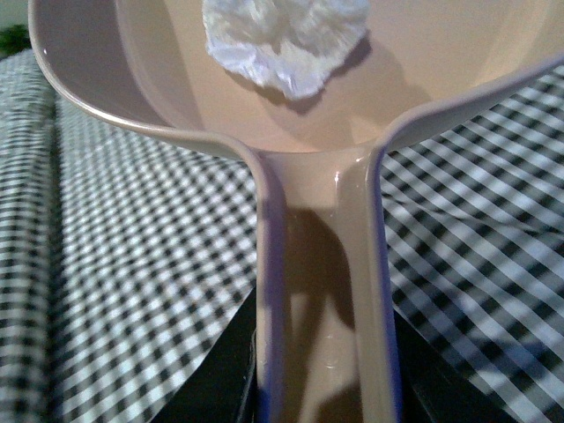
Weighing the crumpled white tissue wad near (284, 40) against the spot at (404, 402) for camera distance, the nearer is the spot at (404, 402).
Depth-wise, the spot at (142, 299) exceeds the spot at (342, 194) by 250mm.
When the pink dustpan near (423, 71) and the spot at (174, 374) are compared by camera distance, the farther is the spot at (174, 374).
The range offset of the spot at (538, 94) beyond the spot at (547, 361) is 128mm.
